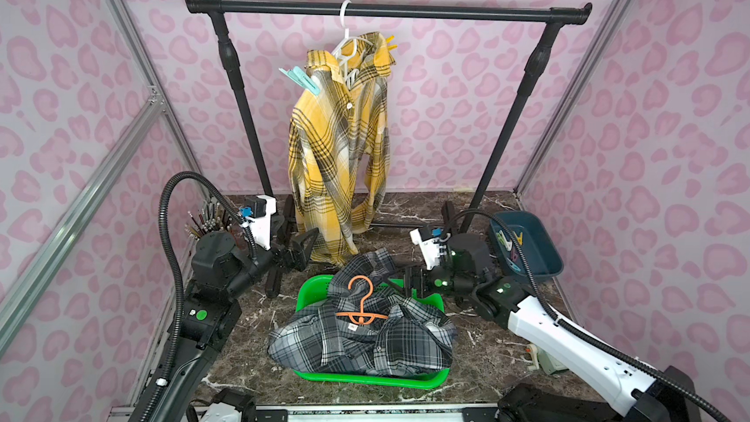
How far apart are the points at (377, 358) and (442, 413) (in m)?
0.230
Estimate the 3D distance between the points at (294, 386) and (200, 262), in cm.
50.0
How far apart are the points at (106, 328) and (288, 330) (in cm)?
43.3
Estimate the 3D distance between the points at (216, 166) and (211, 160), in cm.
3.7
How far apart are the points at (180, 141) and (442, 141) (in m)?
0.868
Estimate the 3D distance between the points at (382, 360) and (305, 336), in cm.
18.5
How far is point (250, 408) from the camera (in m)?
0.675
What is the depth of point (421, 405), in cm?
80.0
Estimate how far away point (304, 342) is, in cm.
76.3
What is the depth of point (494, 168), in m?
0.786
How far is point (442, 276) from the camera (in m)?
0.664
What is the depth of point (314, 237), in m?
0.634
